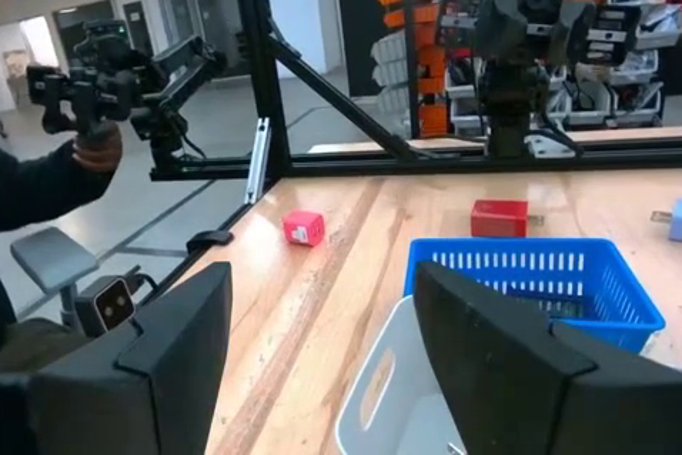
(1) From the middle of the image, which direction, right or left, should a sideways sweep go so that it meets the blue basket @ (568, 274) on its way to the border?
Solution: right
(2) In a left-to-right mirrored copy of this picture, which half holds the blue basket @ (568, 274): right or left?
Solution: left
